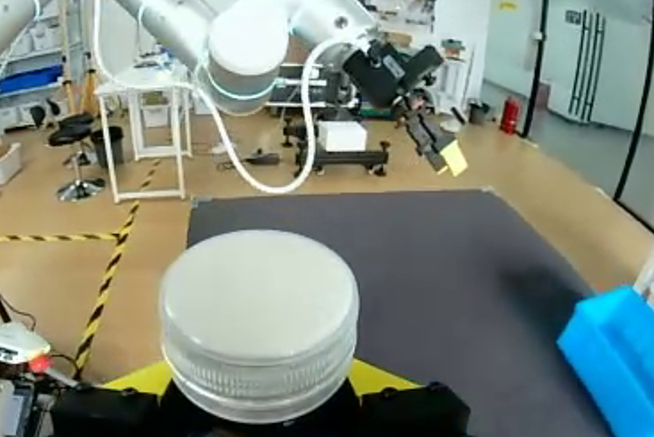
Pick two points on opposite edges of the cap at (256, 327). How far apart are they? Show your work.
True span ≈ 4.0 cm
Endpoints: (163, 327), (357, 327)
Span in the image = 357 - 163 = 194 px
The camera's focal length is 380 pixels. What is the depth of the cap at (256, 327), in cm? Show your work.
Distance from the camera = focal length * true span / span in the image = 380 * 4.0 / 194 = 7.8 cm
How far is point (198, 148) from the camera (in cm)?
296.3
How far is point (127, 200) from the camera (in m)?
2.216
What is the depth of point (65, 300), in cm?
146.5
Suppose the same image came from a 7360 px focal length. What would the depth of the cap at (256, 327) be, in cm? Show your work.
Distance from the camera = focal length * true span / span in the image = 7360 * 4.0 / 194 = 151.8 cm
